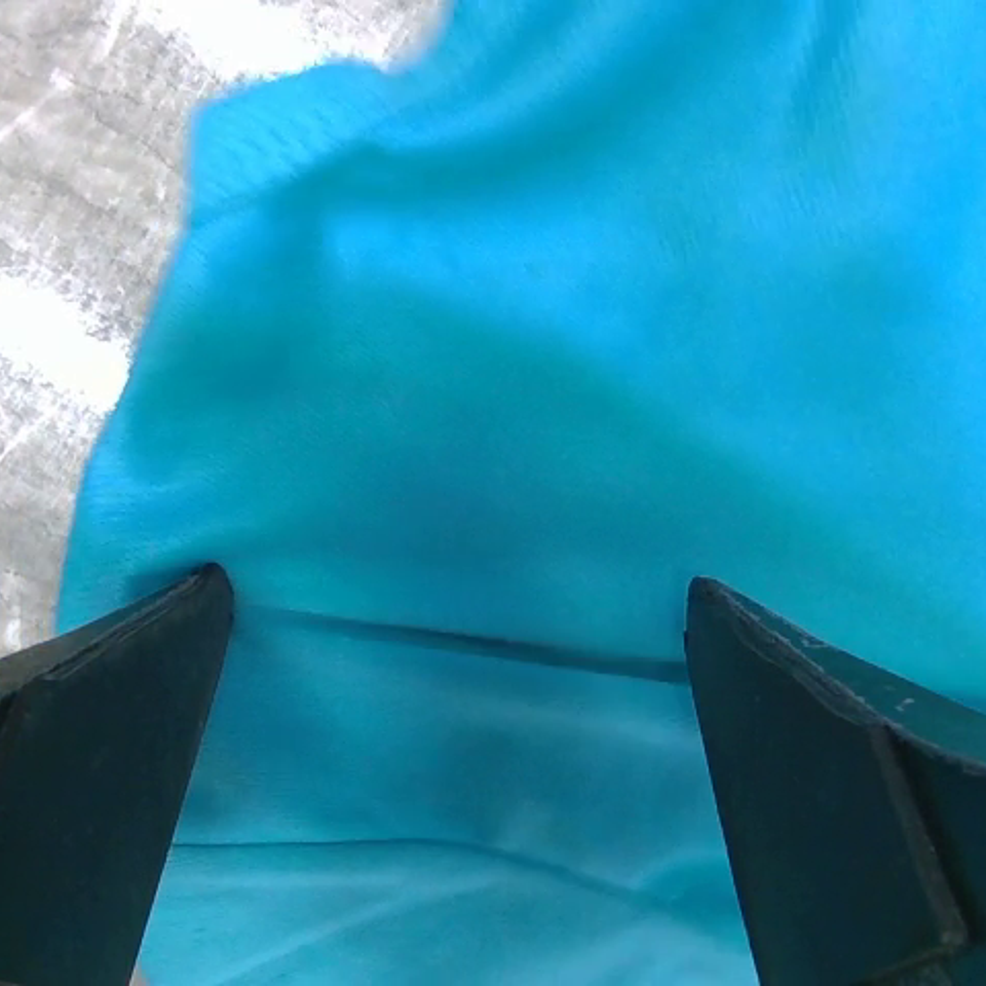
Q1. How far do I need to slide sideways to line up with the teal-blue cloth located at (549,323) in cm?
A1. 1.8 cm to the right

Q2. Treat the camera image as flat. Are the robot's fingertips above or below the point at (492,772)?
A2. above

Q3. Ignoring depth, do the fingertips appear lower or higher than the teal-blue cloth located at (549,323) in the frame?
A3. lower

